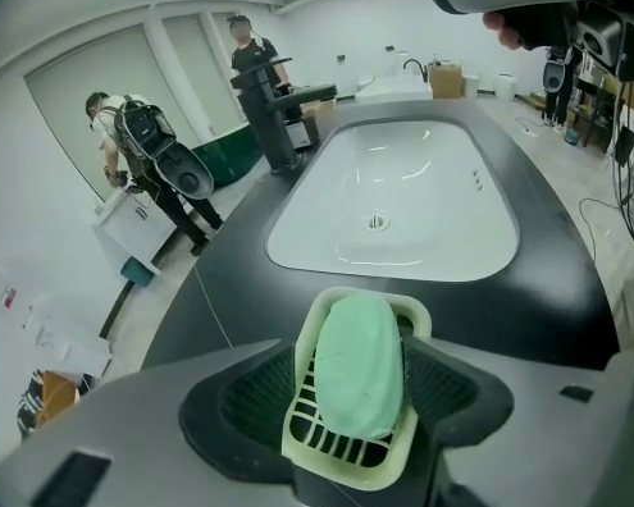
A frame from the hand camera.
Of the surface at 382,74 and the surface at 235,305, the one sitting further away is the surface at 382,74.
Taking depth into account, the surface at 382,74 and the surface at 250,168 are 366 centimetres apart.
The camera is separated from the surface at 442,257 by 16 centimetres.
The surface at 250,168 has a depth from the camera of 252 centimetres.
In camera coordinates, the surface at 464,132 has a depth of 28 centimetres.
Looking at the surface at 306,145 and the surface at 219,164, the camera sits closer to the surface at 306,145.
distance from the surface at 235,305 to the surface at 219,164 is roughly 256 centimetres
